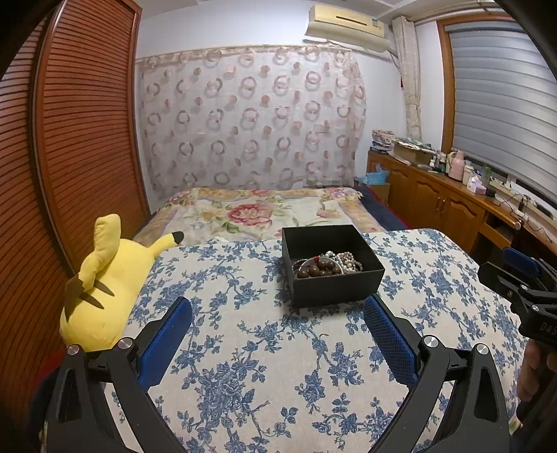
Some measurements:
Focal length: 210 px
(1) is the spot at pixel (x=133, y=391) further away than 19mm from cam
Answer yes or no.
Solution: yes
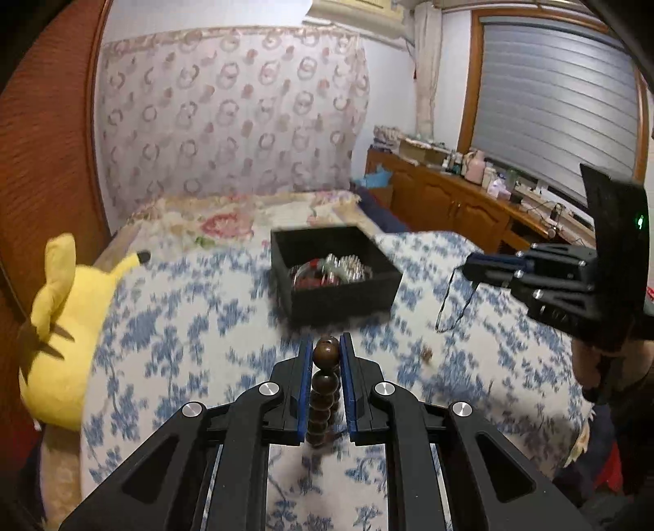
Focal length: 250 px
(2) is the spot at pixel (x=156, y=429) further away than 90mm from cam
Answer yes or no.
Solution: yes
